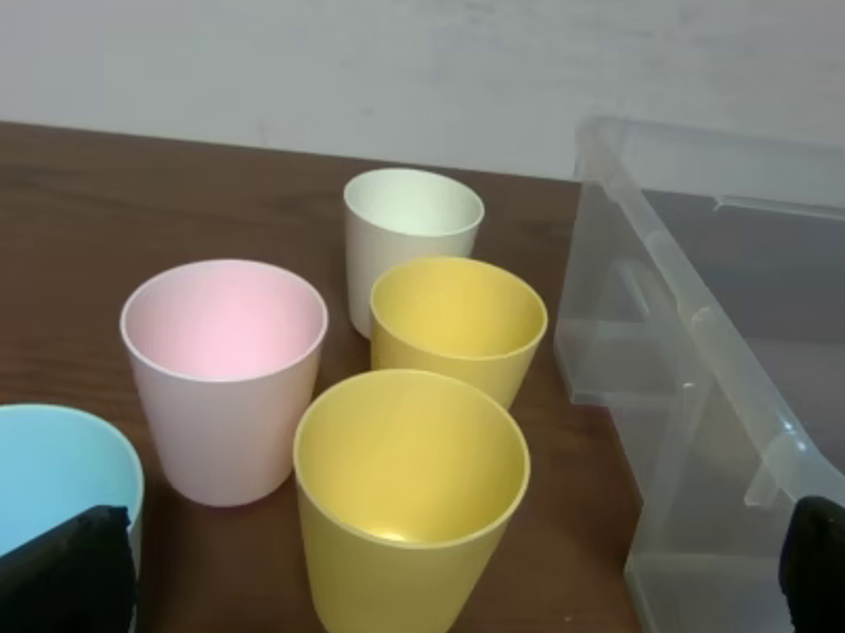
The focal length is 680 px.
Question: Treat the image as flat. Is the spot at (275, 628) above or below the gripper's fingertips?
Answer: Below

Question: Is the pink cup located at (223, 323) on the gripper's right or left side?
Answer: Left

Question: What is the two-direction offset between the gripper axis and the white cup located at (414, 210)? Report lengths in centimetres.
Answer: 1.8 cm left, 5.5 cm down

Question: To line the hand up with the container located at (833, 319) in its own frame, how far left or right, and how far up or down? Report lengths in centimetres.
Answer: 25.7 cm right, 13.8 cm down

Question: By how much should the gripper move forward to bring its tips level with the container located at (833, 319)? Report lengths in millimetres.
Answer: 326 mm

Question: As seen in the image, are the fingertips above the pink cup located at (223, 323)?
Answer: No

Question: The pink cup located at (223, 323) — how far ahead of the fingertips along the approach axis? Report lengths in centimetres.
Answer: 18.9 cm

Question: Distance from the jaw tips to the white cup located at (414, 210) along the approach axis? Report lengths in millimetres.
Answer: 301 mm

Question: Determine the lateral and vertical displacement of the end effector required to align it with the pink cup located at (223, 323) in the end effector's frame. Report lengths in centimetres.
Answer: 9.6 cm left, 6.8 cm down

